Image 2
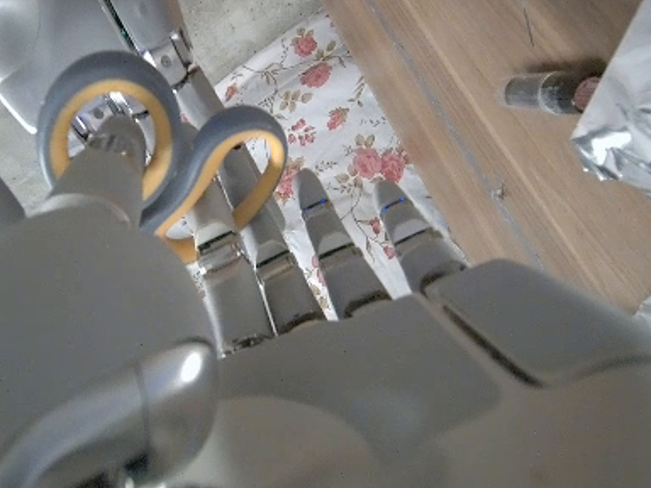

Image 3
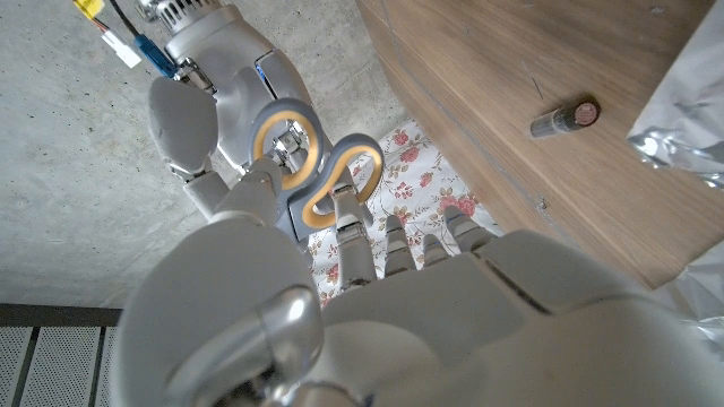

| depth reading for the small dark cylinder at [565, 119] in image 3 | 19.6 cm |
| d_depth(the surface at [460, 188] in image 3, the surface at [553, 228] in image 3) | 36.0 cm |
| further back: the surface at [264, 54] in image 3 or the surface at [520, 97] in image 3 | The surface at [520, 97] in image 3 |
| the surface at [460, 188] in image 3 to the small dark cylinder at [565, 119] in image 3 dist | 54.4 cm |
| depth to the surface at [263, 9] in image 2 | 86.5 cm |
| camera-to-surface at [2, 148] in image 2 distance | 80.0 cm |
